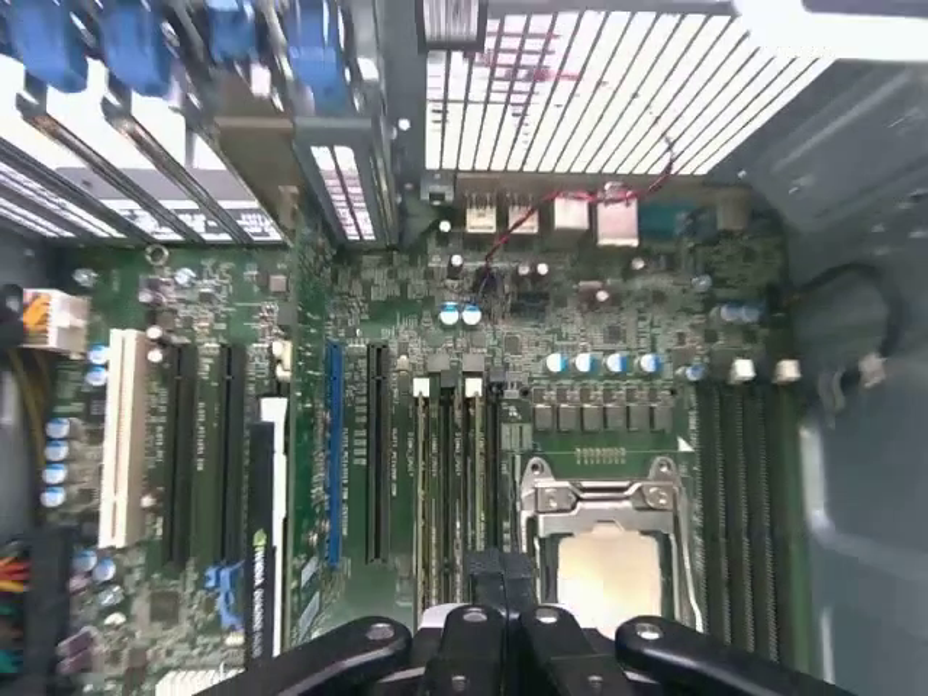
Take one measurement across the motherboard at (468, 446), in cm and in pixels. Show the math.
Physical size ≈ 31.7 cm
Edges: (45, 466), (795, 432)
Apparent size = sqrt((795 - 45)^2 + (466 - 432)^2) = 751 px
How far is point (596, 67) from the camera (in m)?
0.152
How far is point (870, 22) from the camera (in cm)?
12.9
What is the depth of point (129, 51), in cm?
12.6
